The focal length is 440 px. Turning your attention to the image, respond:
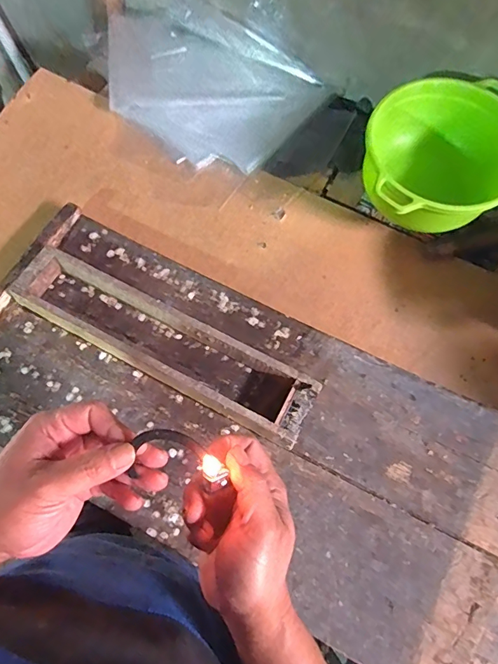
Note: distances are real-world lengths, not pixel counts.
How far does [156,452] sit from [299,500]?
0.294 metres

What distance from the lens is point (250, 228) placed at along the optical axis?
72.3cm

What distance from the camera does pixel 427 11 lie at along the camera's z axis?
65.6cm

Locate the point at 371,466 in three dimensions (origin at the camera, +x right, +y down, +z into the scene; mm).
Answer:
(153, 172, 553)

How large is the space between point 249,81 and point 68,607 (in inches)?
31.83

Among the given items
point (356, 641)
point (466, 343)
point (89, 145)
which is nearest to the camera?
point (356, 641)

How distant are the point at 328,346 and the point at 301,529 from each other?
243 millimetres

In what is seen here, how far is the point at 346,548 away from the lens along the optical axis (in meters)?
0.510

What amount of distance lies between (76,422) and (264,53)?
76.3 cm

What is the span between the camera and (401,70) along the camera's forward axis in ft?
2.406

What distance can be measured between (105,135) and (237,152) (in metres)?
0.226

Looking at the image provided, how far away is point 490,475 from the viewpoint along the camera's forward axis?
1.818 ft

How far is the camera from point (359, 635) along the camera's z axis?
0.470 meters

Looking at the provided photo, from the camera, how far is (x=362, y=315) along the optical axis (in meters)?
0.674

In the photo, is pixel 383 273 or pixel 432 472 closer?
pixel 432 472

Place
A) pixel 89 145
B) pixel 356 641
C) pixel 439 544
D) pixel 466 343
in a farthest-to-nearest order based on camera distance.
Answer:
pixel 89 145
pixel 466 343
pixel 439 544
pixel 356 641

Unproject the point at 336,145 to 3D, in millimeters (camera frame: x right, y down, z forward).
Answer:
(140, -299, 767)

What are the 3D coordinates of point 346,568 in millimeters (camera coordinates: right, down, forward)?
(114, 280, 500)

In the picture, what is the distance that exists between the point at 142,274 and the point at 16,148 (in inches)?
12.94

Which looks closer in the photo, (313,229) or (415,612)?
(415,612)

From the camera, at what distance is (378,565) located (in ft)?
1.662

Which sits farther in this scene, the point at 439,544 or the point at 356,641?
the point at 439,544

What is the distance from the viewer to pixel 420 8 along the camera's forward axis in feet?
2.160
